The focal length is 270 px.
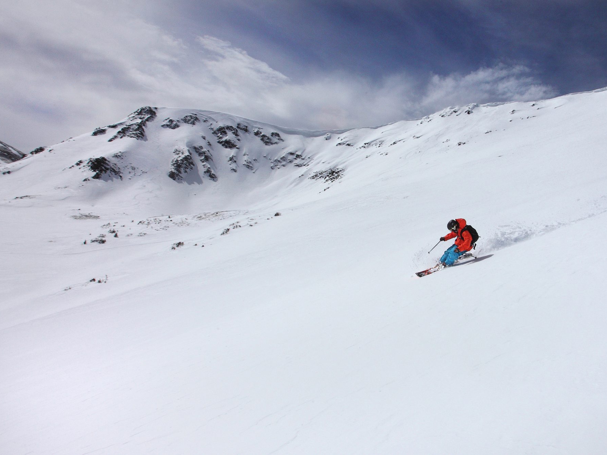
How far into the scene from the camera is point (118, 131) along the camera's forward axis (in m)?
78.3

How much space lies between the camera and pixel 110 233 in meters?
27.0

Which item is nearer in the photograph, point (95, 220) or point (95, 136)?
point (95, 220)

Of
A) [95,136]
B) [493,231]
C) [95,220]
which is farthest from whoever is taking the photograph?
[95,136]

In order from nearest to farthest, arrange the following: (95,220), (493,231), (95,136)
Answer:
1. (493,231)
2. (95,220)
3. (95,136)

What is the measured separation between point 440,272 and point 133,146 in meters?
82.8

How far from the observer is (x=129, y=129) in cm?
7905

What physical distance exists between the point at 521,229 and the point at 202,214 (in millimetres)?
38129

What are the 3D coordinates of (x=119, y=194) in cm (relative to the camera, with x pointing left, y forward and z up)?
(3694, 5652, 669)

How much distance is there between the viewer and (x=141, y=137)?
3069 inches

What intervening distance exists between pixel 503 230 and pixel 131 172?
73.9m

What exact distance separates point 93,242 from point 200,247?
441 inches

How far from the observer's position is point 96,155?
6402cm

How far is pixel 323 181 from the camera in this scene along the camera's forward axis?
6068cm

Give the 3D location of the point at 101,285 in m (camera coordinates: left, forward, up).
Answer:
(10.27, 14.33, -2.94)

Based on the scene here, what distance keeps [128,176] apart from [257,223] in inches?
2151

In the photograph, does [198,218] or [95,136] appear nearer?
[198,218]

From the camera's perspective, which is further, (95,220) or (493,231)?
(95,220)

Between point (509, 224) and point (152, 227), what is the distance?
1241 inches

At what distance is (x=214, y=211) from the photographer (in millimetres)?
57256

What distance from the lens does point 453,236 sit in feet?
26.4

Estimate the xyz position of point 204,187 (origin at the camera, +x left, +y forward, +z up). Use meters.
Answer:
(25.44, 70.88, 10.29)

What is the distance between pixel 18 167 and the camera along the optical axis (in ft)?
200
